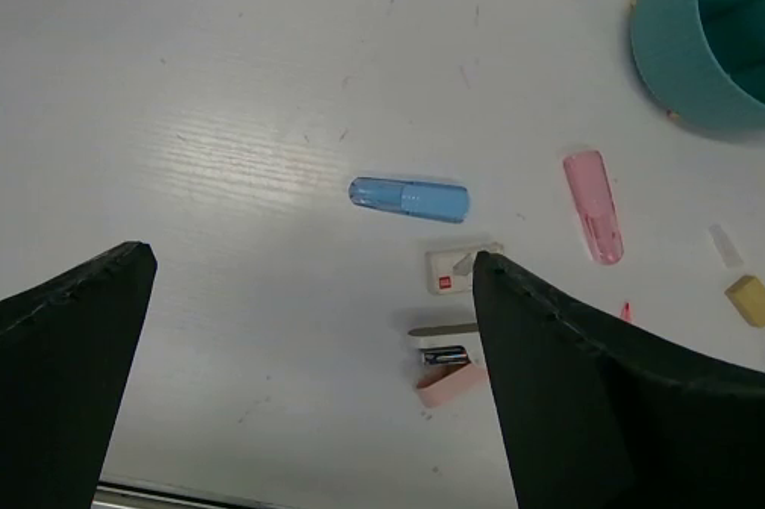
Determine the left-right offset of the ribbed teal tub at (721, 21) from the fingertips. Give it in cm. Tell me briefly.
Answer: Maybe 26.3 cm right.
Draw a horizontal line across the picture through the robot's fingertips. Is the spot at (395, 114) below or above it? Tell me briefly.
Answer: The spot at (395, 114) appears above the robot's fingertips in the picture.
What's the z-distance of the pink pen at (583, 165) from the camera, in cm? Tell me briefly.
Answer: I'd say 43.1 cm.
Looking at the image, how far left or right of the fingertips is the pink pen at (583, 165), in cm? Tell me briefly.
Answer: Maybe 18.6 cm right.
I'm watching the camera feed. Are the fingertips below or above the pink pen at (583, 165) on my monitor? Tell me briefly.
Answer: In the frame, the fingertips are below the pink pen at (583, 165).
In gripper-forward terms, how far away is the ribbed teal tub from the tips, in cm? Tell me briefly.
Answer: 25.8 cm more.
